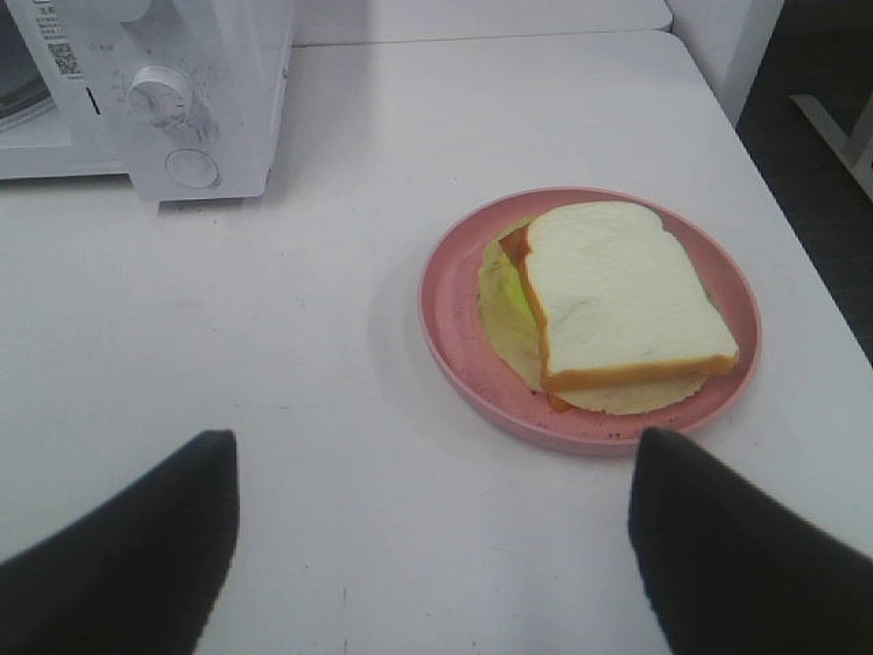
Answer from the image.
Q: How far away along the pointing direction is the pink plate at 480,375 from the gripper fingertips (cm)? Number only.
A: 27.7
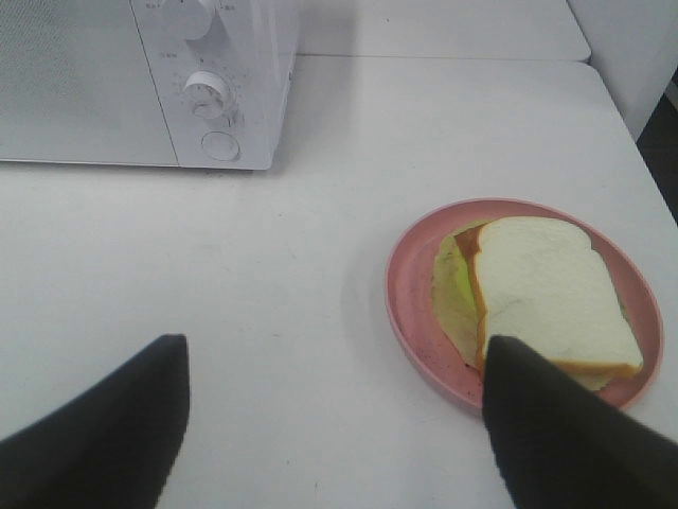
Q: How far away along the pointing direction is the round button at 219,145 from the gripper fingertips (cm)? Number only.
A: 40.7
